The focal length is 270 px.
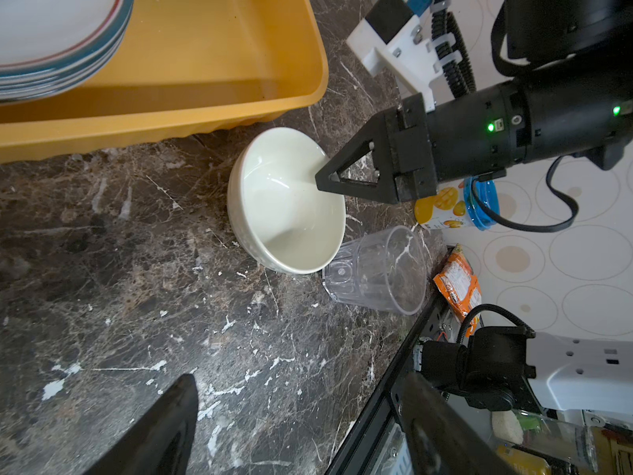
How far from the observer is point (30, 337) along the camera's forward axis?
0.464ft

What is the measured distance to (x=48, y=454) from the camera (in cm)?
14.0

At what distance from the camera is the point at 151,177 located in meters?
0.20

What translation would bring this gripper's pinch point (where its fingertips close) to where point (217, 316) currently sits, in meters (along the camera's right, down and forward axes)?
(-0.078, 0.011, 0.126)

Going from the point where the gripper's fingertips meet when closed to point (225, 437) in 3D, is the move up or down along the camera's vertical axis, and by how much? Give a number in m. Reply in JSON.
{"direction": "down", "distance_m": 0.101}

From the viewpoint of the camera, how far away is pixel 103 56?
149 millimetres

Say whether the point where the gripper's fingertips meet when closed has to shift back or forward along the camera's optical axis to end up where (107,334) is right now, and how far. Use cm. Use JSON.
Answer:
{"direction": "forward", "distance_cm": 7.2}

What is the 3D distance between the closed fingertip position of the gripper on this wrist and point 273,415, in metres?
0.19

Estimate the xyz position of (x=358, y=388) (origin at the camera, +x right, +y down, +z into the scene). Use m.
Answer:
(0.050, 0.174, 0.332)

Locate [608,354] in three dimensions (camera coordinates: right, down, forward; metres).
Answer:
(0.292, 0.109, 0.286)

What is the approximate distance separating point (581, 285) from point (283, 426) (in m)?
0.62

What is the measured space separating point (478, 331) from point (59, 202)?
1.517 ft

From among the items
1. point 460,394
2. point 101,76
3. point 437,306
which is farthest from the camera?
point 437,306

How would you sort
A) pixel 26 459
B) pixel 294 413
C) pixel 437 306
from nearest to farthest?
pixel 26 459
pixel 294 413
pixel 437 306

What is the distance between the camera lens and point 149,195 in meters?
0.20

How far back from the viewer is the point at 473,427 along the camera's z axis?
0.56 metres

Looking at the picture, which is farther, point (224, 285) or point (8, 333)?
point (224, 285)

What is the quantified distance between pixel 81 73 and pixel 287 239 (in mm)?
186

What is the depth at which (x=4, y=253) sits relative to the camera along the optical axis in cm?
13.9

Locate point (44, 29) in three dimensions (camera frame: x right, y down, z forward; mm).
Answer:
(-148, -105, 135)

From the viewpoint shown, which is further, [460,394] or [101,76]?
[460,394]

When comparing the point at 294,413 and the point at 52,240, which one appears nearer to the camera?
the point at 52,240

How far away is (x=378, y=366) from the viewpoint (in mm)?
368

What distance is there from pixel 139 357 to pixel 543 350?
40.7 cm

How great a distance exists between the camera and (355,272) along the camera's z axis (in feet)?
0.91

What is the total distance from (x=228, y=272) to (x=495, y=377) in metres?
0.33

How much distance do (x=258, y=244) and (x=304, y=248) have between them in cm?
7.5
